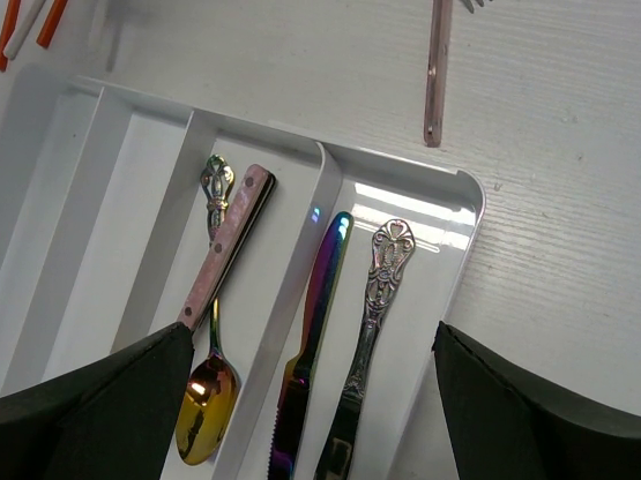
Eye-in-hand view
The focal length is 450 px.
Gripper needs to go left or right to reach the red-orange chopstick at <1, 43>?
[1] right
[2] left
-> 2
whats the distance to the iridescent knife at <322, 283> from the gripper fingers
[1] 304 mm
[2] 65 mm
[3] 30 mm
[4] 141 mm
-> 4
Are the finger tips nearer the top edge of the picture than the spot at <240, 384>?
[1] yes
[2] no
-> 1
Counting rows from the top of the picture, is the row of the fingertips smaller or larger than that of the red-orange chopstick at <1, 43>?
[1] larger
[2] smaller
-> 1
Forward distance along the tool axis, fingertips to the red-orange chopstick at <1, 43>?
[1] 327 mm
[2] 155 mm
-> 1
